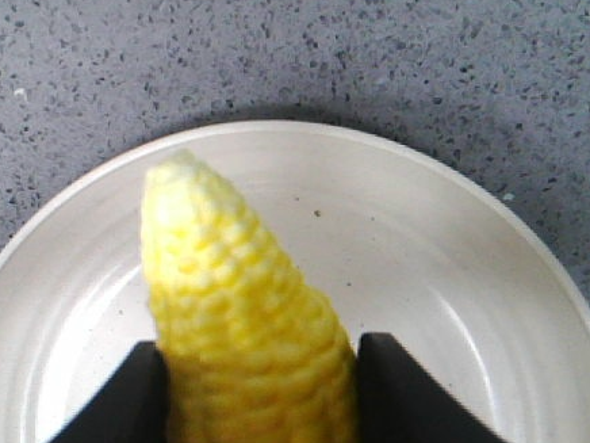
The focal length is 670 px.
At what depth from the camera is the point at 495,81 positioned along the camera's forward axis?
0.213 m

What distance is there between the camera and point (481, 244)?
19.7cm

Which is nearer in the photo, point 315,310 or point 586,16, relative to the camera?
point 315,310

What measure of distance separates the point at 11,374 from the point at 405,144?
5.49 inches

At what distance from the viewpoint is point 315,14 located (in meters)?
0.213

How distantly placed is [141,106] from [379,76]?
76 millimetres

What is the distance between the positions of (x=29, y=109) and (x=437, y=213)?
133 mm

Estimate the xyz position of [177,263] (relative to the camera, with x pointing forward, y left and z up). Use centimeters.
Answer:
(10.7, 1.9, -0.7)

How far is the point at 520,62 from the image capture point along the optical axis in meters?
0.213

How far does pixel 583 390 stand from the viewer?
7.72 inches

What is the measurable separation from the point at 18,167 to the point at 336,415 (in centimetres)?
15.1

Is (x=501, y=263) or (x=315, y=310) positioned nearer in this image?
(x=315, y=310)

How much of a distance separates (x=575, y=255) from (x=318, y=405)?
13.5 centimetres

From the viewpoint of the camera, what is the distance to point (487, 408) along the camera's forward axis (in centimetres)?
20.8

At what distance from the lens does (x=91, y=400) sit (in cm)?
9.5

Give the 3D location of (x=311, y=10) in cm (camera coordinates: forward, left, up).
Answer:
(21.3, -0.5, 6.7)

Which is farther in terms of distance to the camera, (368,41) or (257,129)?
(368,41)

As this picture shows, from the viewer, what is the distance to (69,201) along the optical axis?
0.624ft

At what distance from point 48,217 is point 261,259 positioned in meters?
0.104

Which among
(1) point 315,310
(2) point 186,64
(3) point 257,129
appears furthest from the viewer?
(2) point 186,64

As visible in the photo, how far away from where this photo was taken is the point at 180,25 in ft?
0.699

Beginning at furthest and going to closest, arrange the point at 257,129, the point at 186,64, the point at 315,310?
the point at 186,64
the point at 257,129
the point at 315,310

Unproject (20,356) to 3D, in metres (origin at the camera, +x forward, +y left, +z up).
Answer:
(0.202, 0.083, -0.041)
